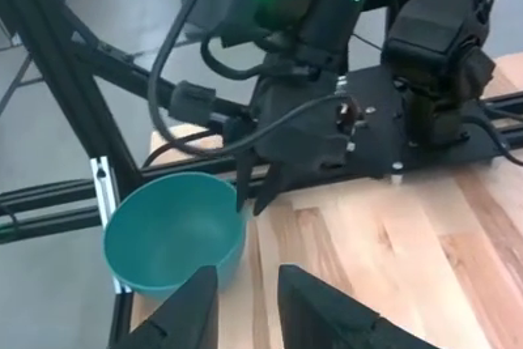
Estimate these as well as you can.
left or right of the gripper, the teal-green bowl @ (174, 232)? I'm going with left.
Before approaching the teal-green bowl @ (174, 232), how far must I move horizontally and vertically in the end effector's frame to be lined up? It's 4.6 cm to the left and 13.2 cm down.
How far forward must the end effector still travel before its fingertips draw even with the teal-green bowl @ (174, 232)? I'd say 32.7 cm.
